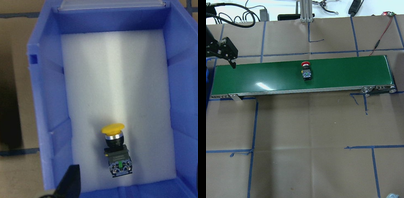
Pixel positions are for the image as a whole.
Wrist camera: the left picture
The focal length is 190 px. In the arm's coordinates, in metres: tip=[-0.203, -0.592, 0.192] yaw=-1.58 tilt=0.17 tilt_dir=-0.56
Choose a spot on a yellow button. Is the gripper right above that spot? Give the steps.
Yellow button: pixel (116, 150)
Where the gripper would land: (123, 139)
Error right in the image ≈ -0.011 m
Error up in the image ≈ -0.018 m
Image right, in the arm's axes = (cos(yaw), sin(yaw)) = (cos(-1.58), sin(-1.58)) = (-0.009, -1.000)
Image up, in the arm's axes = (-sin(yaw), cos(yaw)) = (1.000, -0.009)
Move = error right * image right + error up * image up = -0.011 * (-0.009, -1.000) + (-0.018) * (1.000, -0.009) = (-0.018, 0.011) m
Goal = tip + move = (-0.203, -0.592) + (-0.018, 0.011) = (-0.221, -0.581) m
Length of the move = sqrt((-0.018)^2 + 0.011^2) = 0.021 m
Lined up (within 0.02 m)? 0.021 >= 0.02, so no
